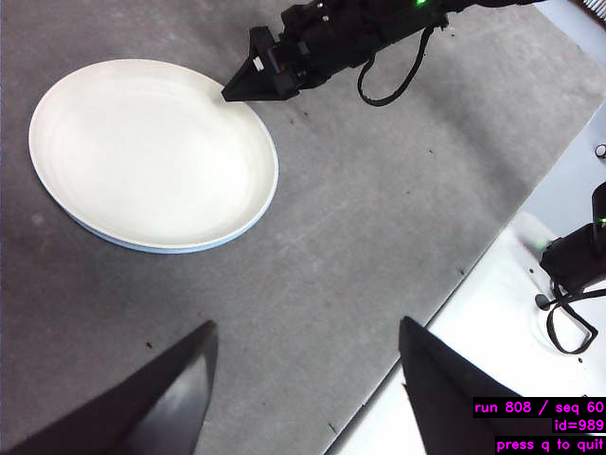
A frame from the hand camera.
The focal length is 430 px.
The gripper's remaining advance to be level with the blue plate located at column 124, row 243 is 217mm.
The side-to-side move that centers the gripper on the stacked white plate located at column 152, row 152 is 147mm left.
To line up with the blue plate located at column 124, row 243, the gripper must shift left.
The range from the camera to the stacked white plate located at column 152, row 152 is 400mm.
